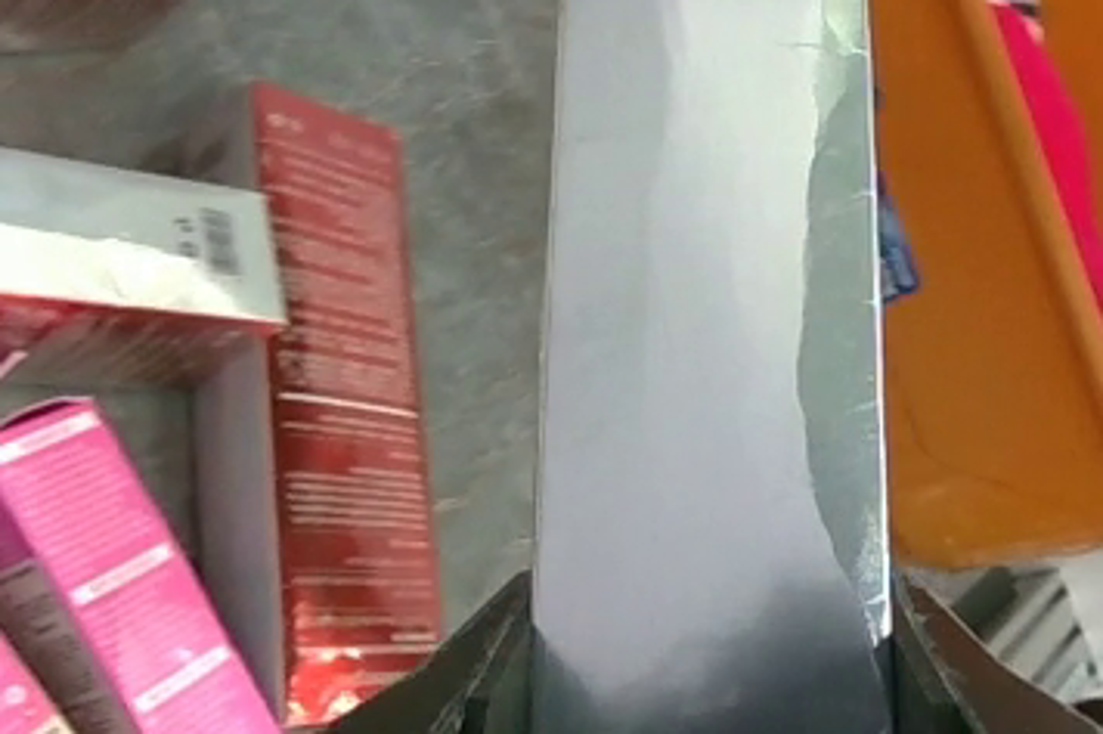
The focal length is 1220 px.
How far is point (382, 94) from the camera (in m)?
0.464
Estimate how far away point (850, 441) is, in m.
0.121
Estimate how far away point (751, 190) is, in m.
0.127
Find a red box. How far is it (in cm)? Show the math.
Position in the image: (311, 425)
Edge pixels: (196, 411), (418, 393)
Size in the image = sqrt((418 - 196)**2 + (411 - 393)**2) = 223 px
Physical size ~ 6.5 cm
Depth = focal length * physical size / size in the image = 1220 * 6.5 / 223 = 35.6 cm
